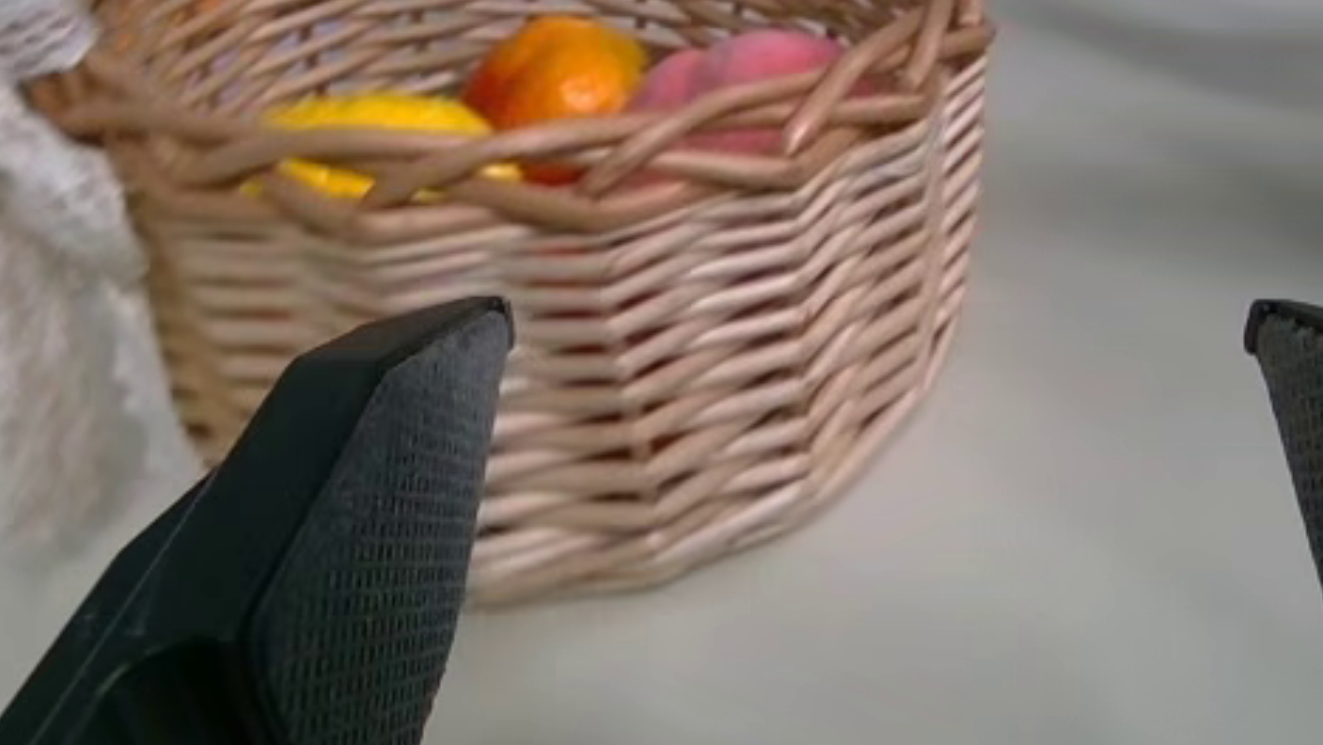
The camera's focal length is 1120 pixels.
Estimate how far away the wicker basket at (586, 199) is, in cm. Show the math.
True size ≈ 15.6 cm
Edges: (151, 259), (981, 146)
Size in pixels = sqrt((981 - 151)^2 + (259 - 146)^2) = 838 px
Depth = focal length * true size / size in pixels = 1120 * 15.6 / 838 = 20.8 cm
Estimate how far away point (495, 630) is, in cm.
20.7
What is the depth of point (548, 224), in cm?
16.8
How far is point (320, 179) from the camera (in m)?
0.167
